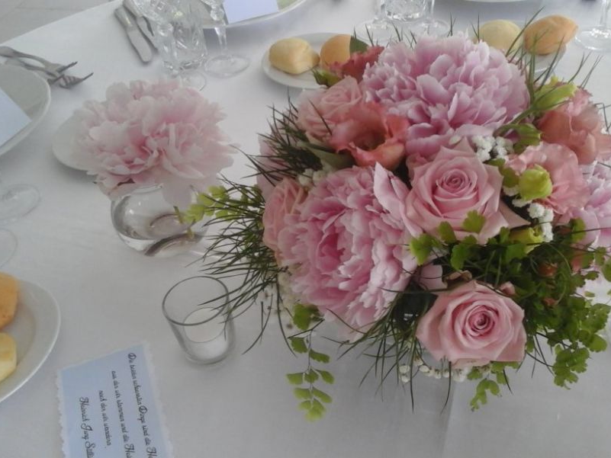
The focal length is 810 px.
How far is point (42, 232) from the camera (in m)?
0.856
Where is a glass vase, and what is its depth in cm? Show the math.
Position in the image: (154, 223)
Opposite edges: (110, 204), (198, 241)
Apparent size = sqrt((198 - 110)^2 + (241 - 204)^2) = 95 px
True size: about 9.7 cm
Distance = focal length * true size / apparent size = 810 * 9.7 / 95 = 82.7 cm
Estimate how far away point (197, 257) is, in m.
0.816
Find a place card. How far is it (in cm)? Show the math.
Position in the image: (111, 408)
Opposite edges: (87, 361), (137, 457)
Apparent size = sqrt((137 - 87)^2 + (457 - 361)^2) = 108 px
True size: about 9.3 cm
Distance = focal length * true size / apparent size = 810 * 9.3 / 108 = 69.8 cm
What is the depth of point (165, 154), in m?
0.706
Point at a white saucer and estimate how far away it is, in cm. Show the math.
Position in the image: (302, 77)
Opposite edges: (275, 81), (336, 33)
Apparent size = sqrt((336 - 275)^2 + (81 - 33)^2) = 78 px
True size: about 9.7 cm
Distance = focal length * true size / apparent size = 810 * 9.7 / 78 = 100.7 cm
